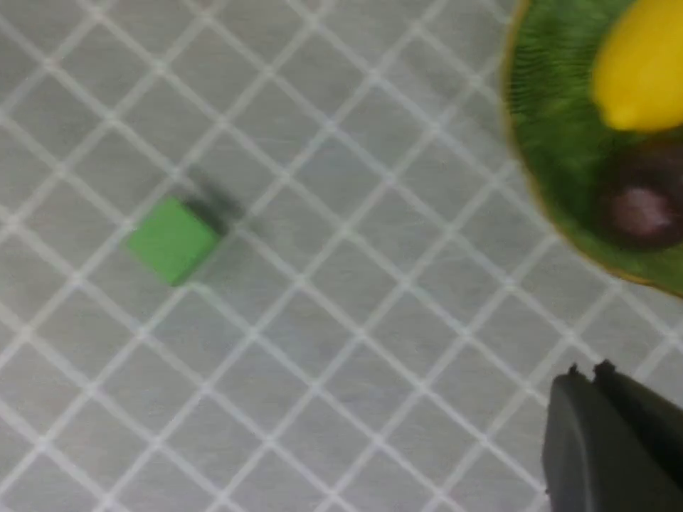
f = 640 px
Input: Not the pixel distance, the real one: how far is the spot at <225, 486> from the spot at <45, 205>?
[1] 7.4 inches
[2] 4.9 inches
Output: 1
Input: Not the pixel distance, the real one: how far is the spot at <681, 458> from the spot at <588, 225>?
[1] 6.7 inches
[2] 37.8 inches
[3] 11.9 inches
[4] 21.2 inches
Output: 3
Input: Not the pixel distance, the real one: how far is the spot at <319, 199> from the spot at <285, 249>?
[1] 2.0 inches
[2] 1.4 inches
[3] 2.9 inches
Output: 2
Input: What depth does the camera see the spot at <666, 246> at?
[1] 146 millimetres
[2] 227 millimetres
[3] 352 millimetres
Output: 3
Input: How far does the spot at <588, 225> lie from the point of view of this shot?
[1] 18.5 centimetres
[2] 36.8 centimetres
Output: 2
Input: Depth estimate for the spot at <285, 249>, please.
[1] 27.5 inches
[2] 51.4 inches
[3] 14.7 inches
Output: 3
